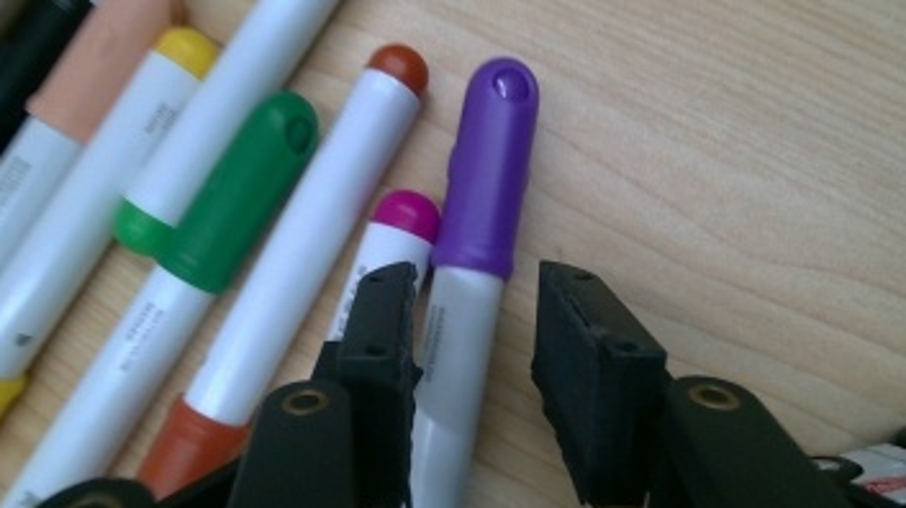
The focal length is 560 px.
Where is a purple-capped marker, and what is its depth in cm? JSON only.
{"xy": [491, 155], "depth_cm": 11.5}
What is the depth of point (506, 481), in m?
0.12
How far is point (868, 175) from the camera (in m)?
0.12
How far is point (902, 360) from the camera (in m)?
0.11
